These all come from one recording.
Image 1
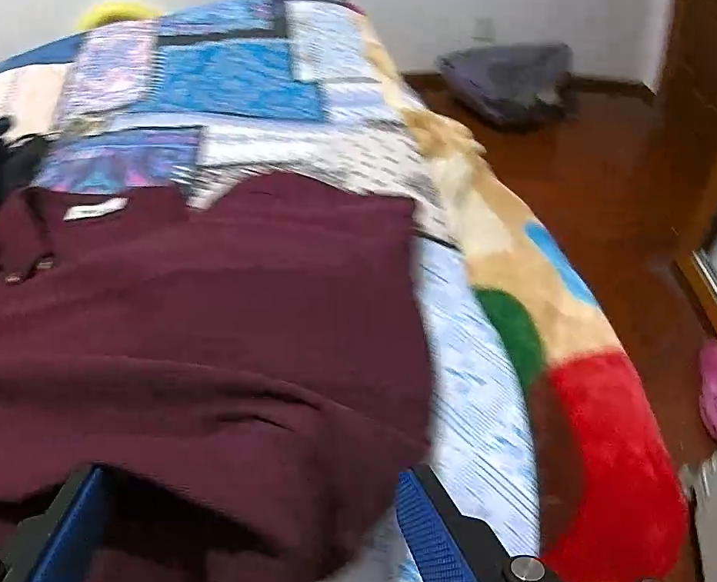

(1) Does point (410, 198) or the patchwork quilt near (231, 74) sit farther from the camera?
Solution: I think the patchwork quilt near (231, 74).
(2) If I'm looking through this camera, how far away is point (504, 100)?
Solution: It's 53.8 in away.
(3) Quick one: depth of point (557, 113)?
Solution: Its depth is about 59.3 in.
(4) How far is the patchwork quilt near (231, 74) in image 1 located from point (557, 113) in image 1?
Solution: About 50.4 in.
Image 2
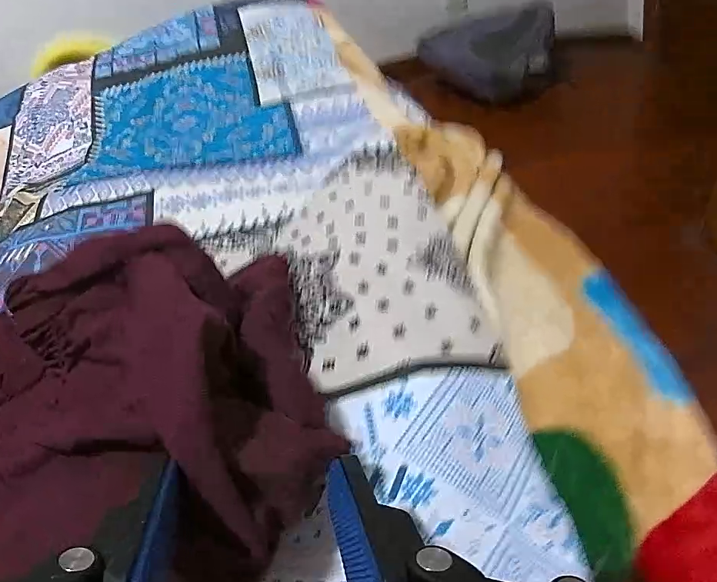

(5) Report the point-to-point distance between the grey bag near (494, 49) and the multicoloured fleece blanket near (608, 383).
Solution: Close to 51.2 in.
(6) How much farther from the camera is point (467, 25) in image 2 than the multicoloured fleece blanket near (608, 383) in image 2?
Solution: 42.0 in.
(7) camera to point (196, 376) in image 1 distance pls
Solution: 6.7 in or so.
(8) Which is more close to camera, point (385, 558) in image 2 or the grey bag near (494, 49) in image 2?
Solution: It looks like point (385, 558) in image 2 is nearer.
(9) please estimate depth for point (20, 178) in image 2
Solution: Depth: 20.8 in.
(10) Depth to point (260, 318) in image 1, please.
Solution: Estimated at 8.8 in.
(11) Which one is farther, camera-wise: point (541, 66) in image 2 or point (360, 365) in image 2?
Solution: Point (541, 66) in image 2 is the farther one.
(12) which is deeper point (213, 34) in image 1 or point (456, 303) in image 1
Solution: Point (213, 34) in image 1 sits farther back.
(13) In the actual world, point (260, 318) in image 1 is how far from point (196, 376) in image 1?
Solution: Around 2.2 in, point to point.
